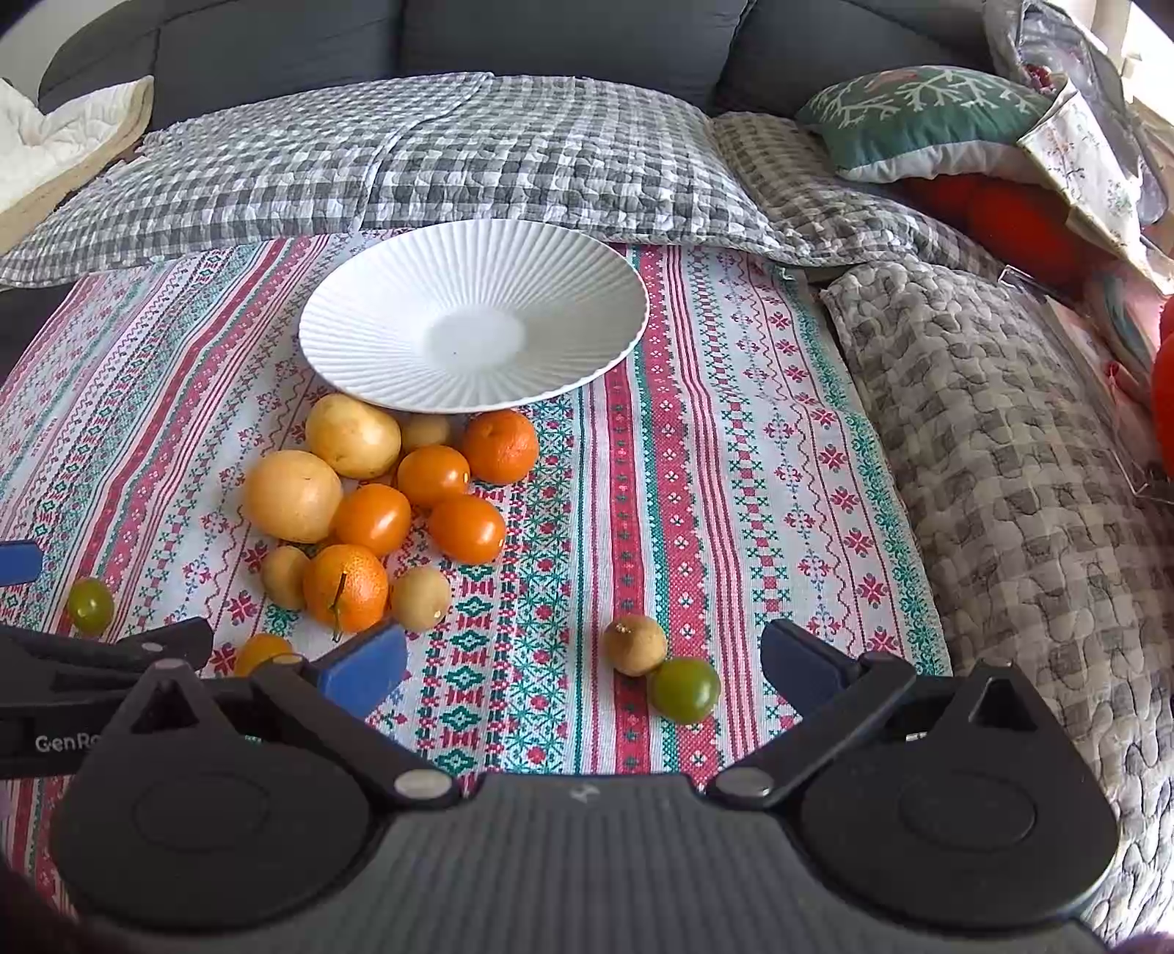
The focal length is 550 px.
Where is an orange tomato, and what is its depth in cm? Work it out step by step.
Pixel: (467, 528)
Endpoints: (428, 529), (505, 529)
Size in pixels = 505 - 428 = 77 px
True size: about 3.5 cm
Distance = focal length * true size / size in pixels = 550 * 3.5 / 77 = 25.0 cm
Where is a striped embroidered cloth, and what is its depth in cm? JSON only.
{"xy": [711, 488], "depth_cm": 28.5}
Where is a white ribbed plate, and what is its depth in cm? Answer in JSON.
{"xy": [483, 312], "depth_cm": 35.4}
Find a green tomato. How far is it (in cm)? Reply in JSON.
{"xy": [682, 687], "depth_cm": 20.1}
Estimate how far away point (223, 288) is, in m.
0.38
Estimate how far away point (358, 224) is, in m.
0.42
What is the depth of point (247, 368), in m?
0.31
